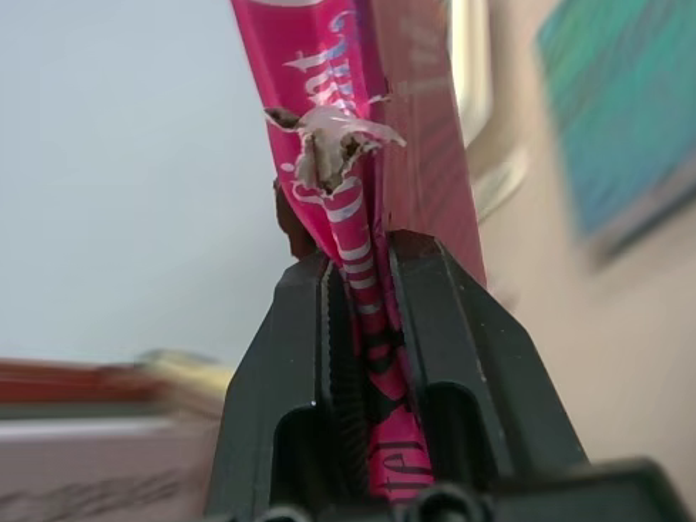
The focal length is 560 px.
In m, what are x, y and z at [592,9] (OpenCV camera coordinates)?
(0.200, -0.206, 0.456)

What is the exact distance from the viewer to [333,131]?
79 mm

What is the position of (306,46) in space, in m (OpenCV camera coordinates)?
(-0.006, -0.032, 0.082)

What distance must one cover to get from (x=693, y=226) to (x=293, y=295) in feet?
1.120

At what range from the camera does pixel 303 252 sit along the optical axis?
9.0 cm

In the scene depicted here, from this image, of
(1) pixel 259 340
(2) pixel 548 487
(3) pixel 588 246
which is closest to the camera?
(2) pixel 548 487

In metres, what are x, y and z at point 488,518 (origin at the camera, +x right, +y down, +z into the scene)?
(0.013, 0.024, 0.053)

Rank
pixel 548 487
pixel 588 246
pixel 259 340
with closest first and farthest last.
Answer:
pixel 548 487 < pixel 259 340 < pixel 588 246

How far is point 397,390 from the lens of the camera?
8.6 centimetres

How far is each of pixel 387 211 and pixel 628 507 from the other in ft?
0.161

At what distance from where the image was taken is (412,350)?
6.7 cm

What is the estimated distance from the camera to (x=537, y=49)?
0.515 metres

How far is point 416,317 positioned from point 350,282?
0.57 inches

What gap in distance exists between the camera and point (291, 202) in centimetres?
8.2

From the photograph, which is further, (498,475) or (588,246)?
(588,246)

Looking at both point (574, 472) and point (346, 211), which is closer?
point (574, 472)

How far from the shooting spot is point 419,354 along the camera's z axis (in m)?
0.067

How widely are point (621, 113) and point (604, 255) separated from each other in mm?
98

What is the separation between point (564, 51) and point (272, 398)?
49.0 cm

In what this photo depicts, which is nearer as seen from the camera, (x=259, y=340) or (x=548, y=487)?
(x=548, y=487)

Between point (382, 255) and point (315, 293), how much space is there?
12mm

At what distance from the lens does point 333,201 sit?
7.7 centimetres

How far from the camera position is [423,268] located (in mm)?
77
